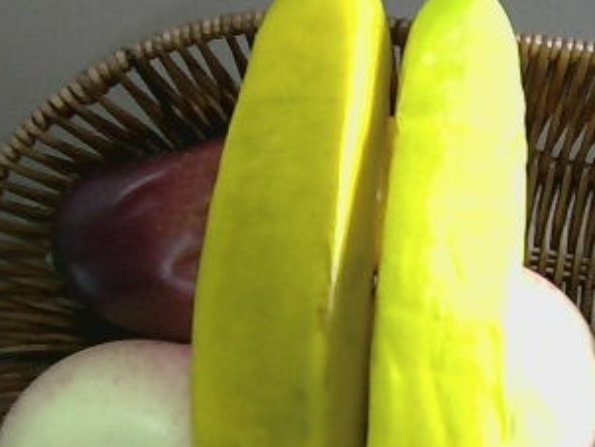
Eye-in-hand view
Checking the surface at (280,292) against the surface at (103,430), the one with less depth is the surface at (280,292).
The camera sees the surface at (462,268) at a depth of 204 millimetres.
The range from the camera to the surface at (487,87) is 219 millimetres.
